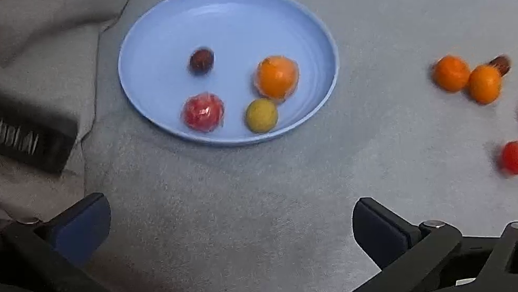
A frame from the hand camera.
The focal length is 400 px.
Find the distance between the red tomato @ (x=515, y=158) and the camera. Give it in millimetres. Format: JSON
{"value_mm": 272}
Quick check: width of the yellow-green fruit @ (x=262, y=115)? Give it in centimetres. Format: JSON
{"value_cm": 2.6}
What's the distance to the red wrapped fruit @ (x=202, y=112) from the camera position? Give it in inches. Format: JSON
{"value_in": 12.0}
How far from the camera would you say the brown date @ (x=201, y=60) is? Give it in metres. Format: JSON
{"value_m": 0.343}
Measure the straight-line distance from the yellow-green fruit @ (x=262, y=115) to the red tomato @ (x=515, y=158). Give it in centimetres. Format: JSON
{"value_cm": 22.3}
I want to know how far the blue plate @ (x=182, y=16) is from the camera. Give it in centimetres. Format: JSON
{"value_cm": 39.8}
